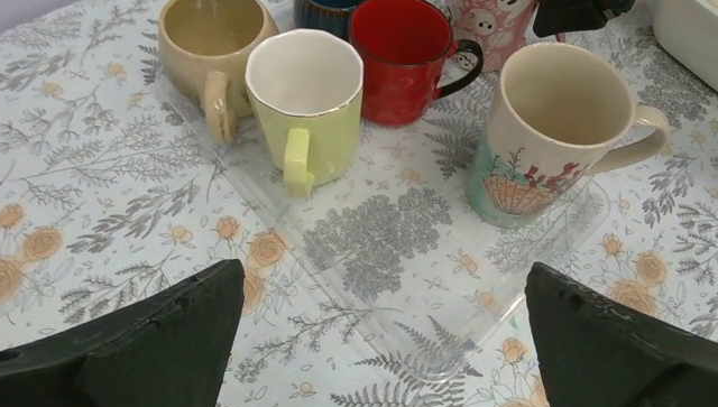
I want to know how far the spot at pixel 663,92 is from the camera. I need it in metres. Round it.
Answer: Approximately 0.51 metres.
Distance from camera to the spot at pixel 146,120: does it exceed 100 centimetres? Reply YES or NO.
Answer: NO.
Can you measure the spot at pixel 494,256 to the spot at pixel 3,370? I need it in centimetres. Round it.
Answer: Approximately 38 centimetres.
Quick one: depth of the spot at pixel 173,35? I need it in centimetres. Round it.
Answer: Approximately 40 centimetres.
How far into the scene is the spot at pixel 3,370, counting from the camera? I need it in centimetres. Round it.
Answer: Approximately 7 centimetres.
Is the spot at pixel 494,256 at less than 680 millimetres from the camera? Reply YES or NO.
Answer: YES.
